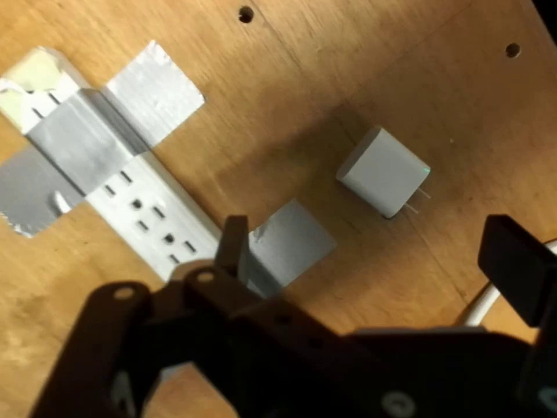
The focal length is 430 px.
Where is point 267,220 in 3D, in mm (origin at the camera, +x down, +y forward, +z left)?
(8, 299, 7)

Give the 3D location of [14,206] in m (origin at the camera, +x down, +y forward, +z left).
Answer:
(-0.001, 0.292, 0.175)

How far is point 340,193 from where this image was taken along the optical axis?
297 mm

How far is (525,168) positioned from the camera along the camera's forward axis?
297 millimetres

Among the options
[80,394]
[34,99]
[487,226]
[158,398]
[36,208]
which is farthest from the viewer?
[158,398]

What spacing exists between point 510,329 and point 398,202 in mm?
156

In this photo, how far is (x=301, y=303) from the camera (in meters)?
0.31

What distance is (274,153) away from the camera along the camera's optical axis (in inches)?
11.41

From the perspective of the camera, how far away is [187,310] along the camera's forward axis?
0.11 meters

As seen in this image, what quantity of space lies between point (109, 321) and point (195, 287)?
0.02 meters

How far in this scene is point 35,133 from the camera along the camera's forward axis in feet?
0.84

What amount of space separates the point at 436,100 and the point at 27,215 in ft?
0.94

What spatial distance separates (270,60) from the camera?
0.28 m

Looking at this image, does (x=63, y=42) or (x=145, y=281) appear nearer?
(x=63, y=42)

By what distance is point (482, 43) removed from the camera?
27.7cm

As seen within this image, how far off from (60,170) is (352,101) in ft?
0.61

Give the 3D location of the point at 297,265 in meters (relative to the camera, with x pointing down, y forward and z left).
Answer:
(0.040, 0.306, -0.014)

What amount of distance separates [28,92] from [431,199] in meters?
0.26

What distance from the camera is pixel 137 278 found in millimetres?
305

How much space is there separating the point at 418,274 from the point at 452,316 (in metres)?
0.04

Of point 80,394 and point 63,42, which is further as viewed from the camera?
point 63,42

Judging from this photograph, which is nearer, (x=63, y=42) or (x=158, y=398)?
(x=63, y=42)

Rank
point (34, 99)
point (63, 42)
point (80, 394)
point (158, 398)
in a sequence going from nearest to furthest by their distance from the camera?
point (80, 394) < point (34, 99) < point (63, 42) < point (158, 398)
